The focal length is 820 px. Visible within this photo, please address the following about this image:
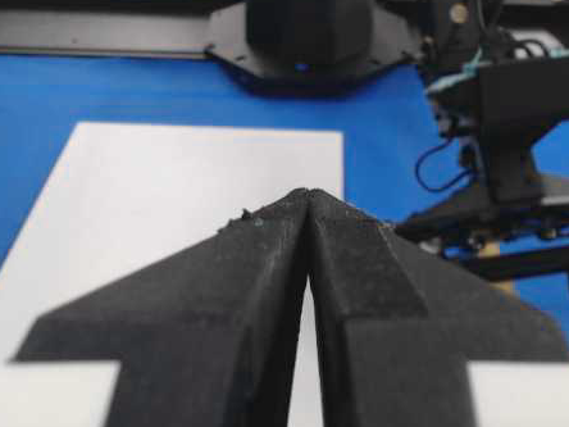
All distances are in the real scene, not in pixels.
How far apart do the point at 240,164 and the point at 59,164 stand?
140 millimetres

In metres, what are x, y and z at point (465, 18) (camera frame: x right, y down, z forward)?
(0.126, -0.136, 0.561)

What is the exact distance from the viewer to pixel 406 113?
709 mm

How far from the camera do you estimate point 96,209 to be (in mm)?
587

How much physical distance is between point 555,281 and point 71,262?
318 mm

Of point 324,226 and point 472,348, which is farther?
point 324,226

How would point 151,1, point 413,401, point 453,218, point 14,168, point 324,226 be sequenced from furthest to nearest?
point 151,1 > point 14,168 > point 453,218 > point 324,226 > point 413,401

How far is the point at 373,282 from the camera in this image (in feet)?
0.314

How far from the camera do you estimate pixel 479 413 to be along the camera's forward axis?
6.8 centimetres

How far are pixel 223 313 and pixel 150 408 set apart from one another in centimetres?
1.5

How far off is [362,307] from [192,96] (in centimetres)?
65.9

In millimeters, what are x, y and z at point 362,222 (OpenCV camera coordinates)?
(13, 1, 132)

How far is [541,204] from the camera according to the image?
1.290 feet

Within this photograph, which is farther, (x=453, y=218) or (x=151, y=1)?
(x=151, y=1)

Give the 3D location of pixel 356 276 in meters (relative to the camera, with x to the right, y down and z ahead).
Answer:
(0.009, 0.008, 0.098)

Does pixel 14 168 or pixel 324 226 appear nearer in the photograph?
pixel 324 226

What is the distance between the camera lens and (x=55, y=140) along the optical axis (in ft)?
2.180

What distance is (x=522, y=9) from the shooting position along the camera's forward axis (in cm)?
89.3

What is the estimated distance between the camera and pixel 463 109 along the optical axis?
1.307 feet

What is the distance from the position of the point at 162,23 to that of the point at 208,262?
2.580 ft

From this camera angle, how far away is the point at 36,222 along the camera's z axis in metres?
0.574

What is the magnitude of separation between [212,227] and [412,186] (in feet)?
0.520

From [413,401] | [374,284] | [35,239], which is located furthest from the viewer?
[35,239]
